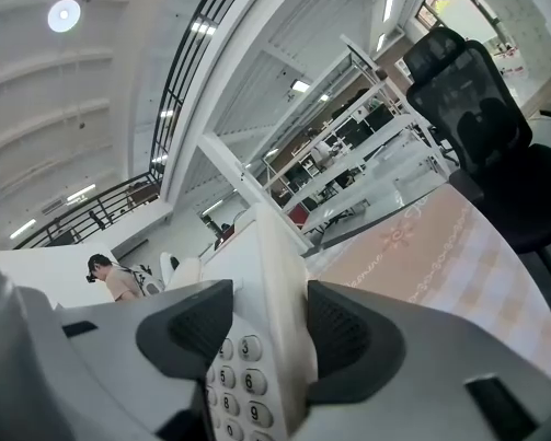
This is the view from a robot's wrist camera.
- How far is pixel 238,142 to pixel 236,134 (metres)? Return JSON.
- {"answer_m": 0.38}
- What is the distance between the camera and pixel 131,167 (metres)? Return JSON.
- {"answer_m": 4.62}
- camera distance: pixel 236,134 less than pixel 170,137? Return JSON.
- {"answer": false}
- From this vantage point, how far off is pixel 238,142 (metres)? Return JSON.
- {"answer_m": 3.77}
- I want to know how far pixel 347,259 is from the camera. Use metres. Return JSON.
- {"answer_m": 0.49}
